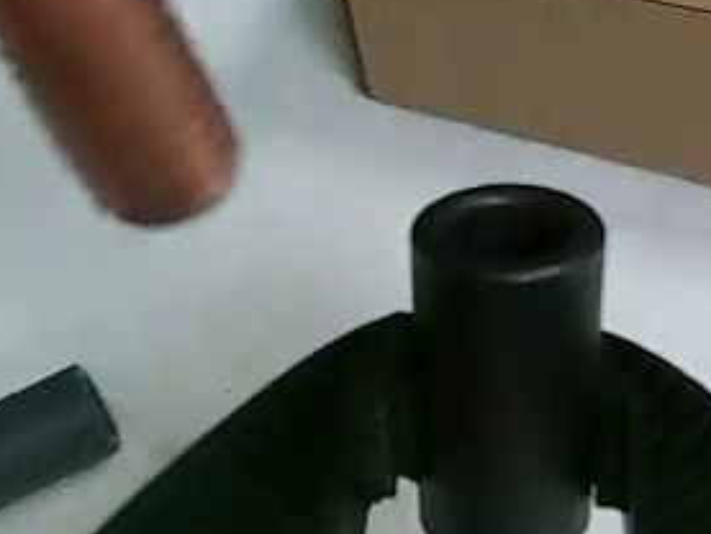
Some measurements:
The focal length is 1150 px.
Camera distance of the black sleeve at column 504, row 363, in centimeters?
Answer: 11.6 centimeters
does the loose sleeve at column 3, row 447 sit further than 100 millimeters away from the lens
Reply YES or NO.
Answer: YES
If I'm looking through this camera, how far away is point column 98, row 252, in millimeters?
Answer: 254 millimeters
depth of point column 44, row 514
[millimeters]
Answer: 224 millimeters
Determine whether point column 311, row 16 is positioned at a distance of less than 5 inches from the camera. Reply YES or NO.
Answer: NO
